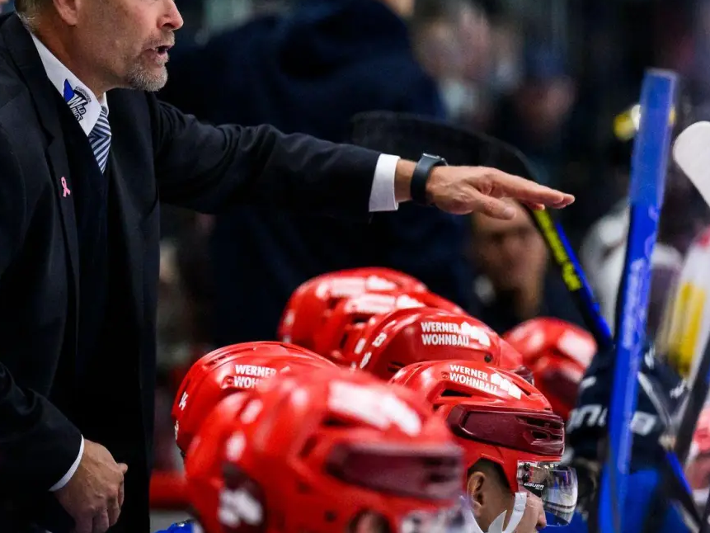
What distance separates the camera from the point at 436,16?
13121 millimetres

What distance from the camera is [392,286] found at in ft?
23.0

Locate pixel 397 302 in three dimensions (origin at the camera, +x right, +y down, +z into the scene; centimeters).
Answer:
(9, 8, 681)

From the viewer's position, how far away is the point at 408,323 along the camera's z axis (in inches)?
245

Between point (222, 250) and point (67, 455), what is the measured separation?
364 cm

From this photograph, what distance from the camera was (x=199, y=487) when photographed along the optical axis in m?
3.71

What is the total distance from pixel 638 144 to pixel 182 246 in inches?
221

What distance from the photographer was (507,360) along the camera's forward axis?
625 cm

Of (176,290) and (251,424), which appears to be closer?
(251,424)

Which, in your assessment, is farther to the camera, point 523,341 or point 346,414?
point 523,341

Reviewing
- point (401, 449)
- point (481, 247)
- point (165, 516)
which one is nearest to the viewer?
point (401, 449)

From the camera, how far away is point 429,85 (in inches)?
338

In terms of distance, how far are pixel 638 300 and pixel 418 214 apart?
5.82 ft

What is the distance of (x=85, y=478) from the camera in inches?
205

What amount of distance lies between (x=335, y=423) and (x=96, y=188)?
2149 mm

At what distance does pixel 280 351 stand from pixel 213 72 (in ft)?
9.95

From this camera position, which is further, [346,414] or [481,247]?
[481,247]

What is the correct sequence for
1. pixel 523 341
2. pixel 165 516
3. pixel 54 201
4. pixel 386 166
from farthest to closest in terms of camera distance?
pixel 165 516, pixel 523 341, pixel 386 166, pixel 54 201

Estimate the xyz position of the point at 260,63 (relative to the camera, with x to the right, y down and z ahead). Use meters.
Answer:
(-0.25, -0.53, 8.51)

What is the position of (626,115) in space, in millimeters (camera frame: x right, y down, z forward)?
(960, -536, 11507)

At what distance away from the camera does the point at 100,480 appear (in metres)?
5.24

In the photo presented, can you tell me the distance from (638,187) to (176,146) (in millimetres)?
939

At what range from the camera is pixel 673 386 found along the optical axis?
6808 mm
